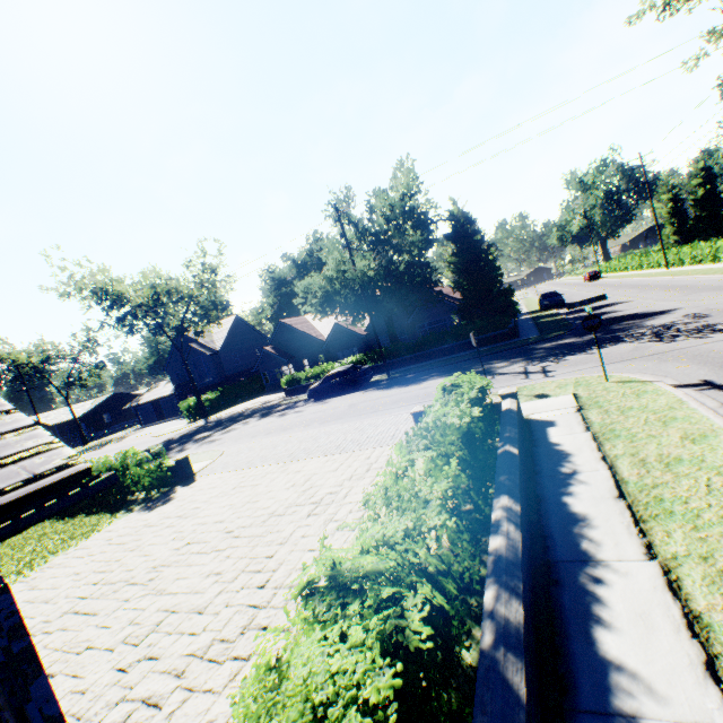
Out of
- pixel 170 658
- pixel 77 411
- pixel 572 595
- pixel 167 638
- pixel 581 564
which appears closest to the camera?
pixel 572 595

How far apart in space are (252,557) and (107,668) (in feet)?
8.33

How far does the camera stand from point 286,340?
141ft

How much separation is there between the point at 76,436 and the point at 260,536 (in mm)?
72130

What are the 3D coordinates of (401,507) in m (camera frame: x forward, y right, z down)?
(3.82, 0.42, 1.55)

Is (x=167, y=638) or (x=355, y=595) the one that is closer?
(x=355, y=595)

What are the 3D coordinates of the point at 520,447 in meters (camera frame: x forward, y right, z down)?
(7.27, 3.19, 1.74)

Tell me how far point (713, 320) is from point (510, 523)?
49.4ft

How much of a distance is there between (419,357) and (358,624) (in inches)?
964

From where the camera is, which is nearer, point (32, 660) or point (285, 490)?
point (32, 660)

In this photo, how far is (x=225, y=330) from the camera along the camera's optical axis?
1951 inches

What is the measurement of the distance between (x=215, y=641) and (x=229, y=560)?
7.22 ft

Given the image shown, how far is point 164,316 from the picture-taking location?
245ft

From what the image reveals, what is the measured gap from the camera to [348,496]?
8633mm

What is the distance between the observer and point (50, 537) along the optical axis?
12.9 metres

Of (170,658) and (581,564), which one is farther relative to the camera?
(170,658)

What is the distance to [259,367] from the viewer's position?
43750 millimetres

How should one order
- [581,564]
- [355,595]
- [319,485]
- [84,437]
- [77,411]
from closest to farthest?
[355,595]
[581,564]
[319,485]
[84,437]
[77,411]

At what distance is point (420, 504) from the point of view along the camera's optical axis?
3793 millimetres

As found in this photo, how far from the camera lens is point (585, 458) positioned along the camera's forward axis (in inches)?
268

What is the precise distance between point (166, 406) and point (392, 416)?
49.0 meters

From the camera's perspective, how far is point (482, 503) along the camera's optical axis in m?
5.11

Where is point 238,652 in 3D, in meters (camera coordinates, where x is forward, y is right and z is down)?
(4.93, -1.67, 3.97)
